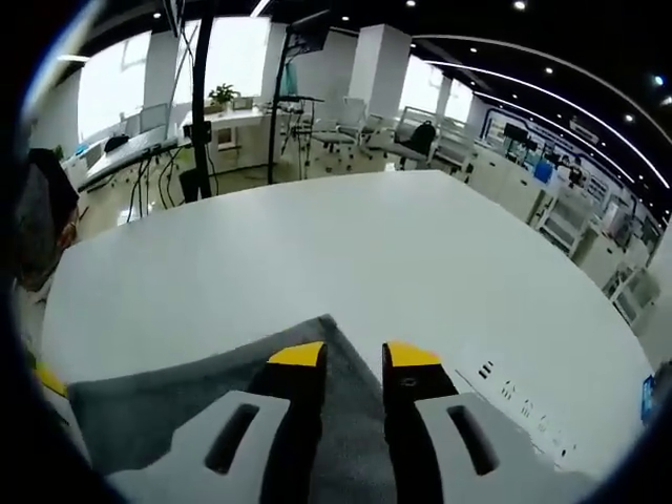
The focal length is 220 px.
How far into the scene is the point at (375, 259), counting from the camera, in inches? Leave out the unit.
12.2
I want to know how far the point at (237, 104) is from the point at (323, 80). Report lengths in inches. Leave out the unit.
91.7
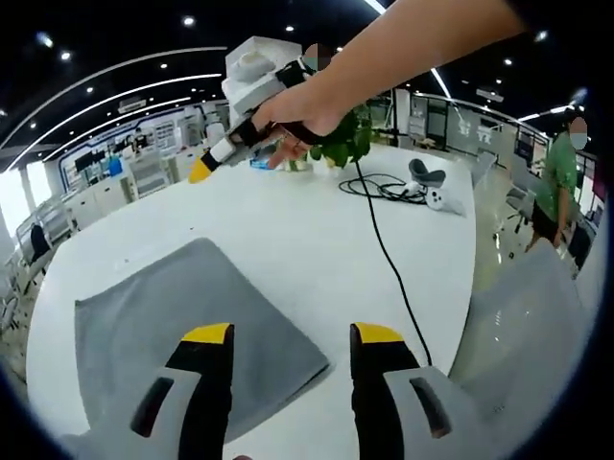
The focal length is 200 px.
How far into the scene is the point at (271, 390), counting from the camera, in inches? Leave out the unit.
6.7
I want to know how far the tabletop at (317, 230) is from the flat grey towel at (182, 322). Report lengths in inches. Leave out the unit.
12.6
